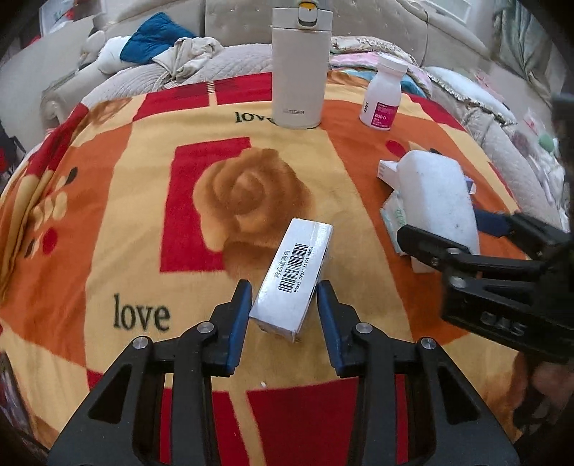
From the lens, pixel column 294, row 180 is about 201 millimetres away.
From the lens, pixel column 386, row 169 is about 190 millimetres away.
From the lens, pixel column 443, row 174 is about 127 millimetres away.
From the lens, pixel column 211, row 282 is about 149 millimetres away.
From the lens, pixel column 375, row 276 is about 156 millimetres away.
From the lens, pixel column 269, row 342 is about 131 millimetres away.
